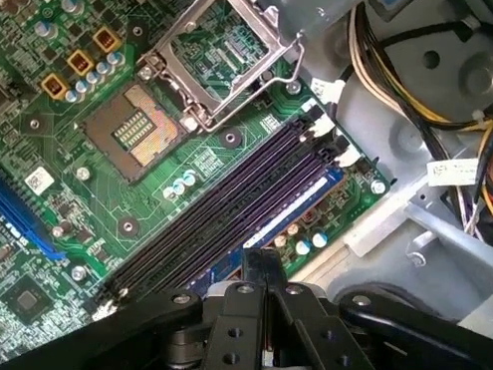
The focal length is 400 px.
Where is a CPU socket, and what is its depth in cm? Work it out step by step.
Position in the image: (137, 130)
Endpoints: (106, 101), (158, 159)
Apparent size = √((158 − 106)² + (159 − 101)²) = 78 px
Real size ≈ 4.1 cm
Depth = focal length × real size ÷ apparent size = 400 × 4.1 ÷ 78 = 21.0 cm
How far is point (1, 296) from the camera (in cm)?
22.0
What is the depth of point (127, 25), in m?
0.208
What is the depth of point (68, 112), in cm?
21.2
